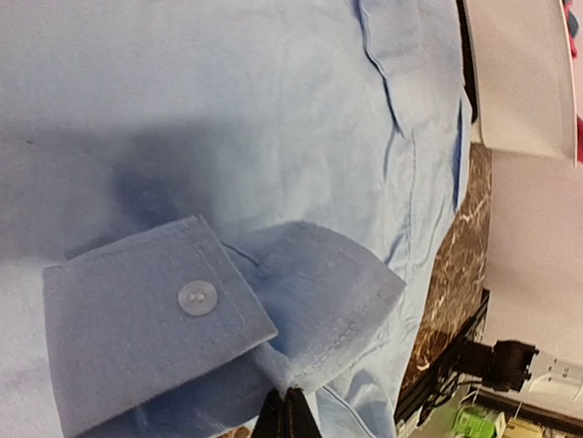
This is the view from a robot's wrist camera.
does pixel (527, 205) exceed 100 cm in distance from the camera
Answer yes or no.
No.

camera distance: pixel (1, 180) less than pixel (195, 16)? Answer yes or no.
Yes.

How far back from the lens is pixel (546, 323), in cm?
59.7 cm.

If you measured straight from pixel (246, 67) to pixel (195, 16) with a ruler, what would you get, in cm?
About 4.1 cm.

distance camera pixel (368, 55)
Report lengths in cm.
25.0 cm, roughly.

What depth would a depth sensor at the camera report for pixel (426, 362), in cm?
45.3 cm, roughly.

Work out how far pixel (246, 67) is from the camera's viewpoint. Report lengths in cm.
Around 17.7 cm.

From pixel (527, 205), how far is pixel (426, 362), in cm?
About 41.6 cm apart.

